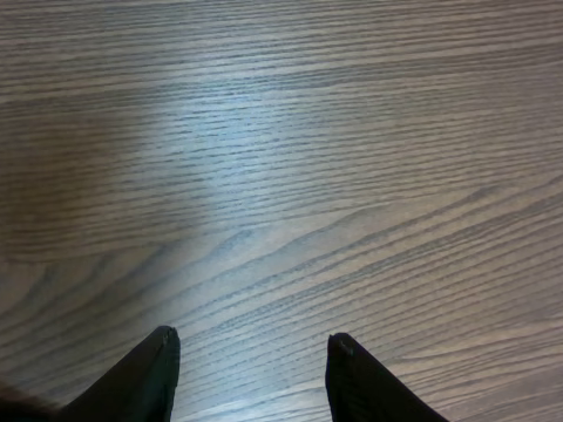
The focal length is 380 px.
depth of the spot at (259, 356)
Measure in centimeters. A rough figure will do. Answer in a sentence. The range from the camera to the spot at (259, 356) is 26 cm.
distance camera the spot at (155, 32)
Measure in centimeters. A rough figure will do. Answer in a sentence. The camera is separated from the spot at (155, 32) by 20 cm.
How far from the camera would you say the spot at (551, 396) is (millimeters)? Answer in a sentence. In camera coordinates, the spot at (551, 396) has a depth of 353 mm.
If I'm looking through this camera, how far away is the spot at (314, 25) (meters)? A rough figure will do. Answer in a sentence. From the viewpoint of this photo, the spot at (314, 25) is 0.23 m away.
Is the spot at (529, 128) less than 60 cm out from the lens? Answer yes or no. Yes
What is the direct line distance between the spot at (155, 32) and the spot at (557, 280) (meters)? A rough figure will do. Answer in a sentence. Going straight from the spot at (155, 32) to the spot at (557, 280) covers 0.36 m.
